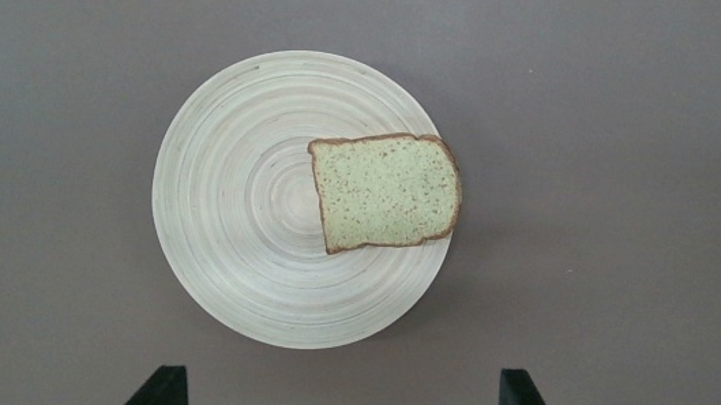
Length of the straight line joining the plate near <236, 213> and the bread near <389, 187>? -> About 166 millimeters.
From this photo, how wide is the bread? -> About 139 millimeters, judging by the image.
